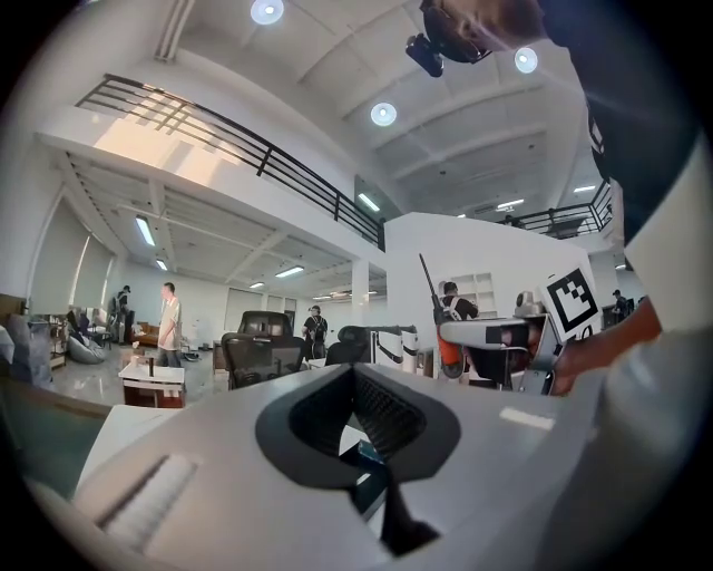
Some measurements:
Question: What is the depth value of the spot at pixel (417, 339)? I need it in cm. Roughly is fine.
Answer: 279

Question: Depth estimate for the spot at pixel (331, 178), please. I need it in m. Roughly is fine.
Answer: 3.36

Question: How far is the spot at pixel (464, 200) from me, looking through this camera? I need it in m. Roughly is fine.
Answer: 5.66

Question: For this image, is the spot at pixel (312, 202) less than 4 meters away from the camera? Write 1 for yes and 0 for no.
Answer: 1

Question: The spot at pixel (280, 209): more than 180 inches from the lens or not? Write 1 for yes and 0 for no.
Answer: 0

